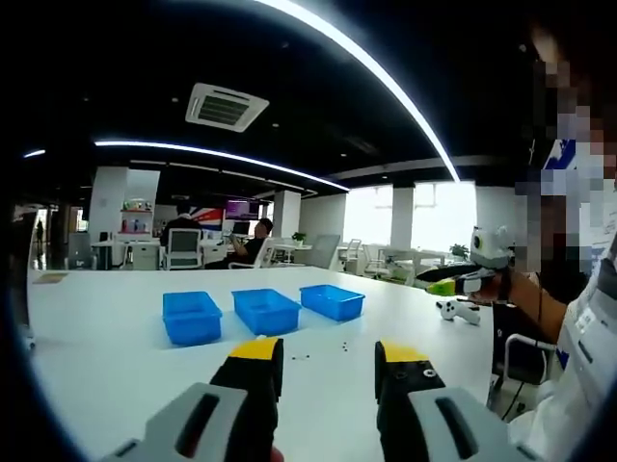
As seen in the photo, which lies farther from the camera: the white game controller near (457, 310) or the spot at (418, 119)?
spot at (418, 119)
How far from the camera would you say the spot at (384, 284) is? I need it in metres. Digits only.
0.993
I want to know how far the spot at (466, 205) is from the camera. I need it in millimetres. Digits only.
3682
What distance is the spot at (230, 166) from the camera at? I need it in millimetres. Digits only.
4263
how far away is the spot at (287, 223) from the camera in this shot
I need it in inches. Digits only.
221.5
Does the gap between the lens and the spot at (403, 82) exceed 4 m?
no
